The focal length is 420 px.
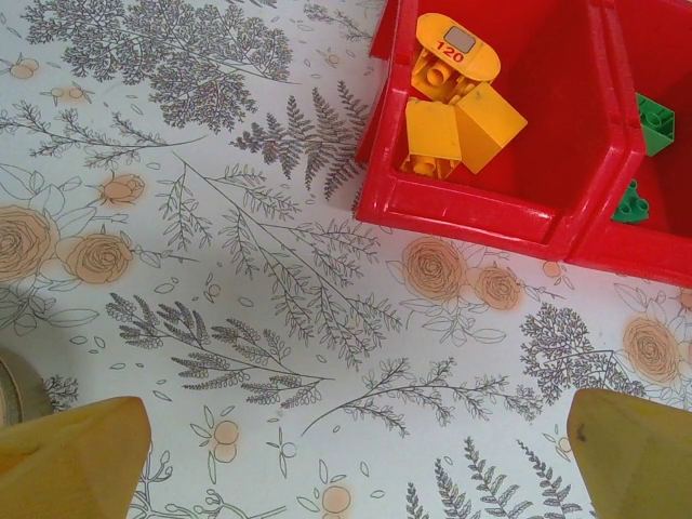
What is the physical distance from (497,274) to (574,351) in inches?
2.48

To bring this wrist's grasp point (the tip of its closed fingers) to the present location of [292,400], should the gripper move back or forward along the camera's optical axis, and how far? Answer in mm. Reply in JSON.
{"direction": "forward", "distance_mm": 107}

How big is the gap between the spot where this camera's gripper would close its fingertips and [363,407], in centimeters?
12.0

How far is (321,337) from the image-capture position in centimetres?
21.5

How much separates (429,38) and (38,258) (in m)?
0.252

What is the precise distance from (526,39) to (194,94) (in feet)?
0.749

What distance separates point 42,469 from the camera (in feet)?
0.215

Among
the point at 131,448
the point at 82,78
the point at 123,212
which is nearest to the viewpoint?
the point at 131,448

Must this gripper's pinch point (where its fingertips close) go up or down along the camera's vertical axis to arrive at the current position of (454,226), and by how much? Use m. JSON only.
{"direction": "up", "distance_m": 0.052}

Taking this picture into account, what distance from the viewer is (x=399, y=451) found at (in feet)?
0.666

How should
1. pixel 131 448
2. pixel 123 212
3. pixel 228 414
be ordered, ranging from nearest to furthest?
1. pixel 131 448
2. pixel 228 414
3. pixel 123 212

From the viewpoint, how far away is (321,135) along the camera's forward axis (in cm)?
26.2

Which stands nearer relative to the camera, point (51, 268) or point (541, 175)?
point (51, 268)

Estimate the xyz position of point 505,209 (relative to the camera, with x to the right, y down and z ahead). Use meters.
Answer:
(0.081, -0.027, 0.219)

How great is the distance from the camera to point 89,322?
0.634ft

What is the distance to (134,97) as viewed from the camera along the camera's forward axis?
0.242 meters

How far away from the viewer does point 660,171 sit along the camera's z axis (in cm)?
31.3

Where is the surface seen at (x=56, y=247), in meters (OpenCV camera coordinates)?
(-0.142, -0.006, 0.202)

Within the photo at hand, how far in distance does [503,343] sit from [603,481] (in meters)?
0.159

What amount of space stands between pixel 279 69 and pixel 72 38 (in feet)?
0.399

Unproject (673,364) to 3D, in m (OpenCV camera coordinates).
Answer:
(0.200, 0.065, 0.258)

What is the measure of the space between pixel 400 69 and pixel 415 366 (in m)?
0.145

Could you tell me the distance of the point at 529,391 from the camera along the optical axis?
230mm

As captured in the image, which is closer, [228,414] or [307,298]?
[228,414]

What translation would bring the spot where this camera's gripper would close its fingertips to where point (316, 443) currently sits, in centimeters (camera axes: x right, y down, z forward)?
(-1.7, 5.1, 10.2)

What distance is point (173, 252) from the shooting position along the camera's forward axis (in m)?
0.214
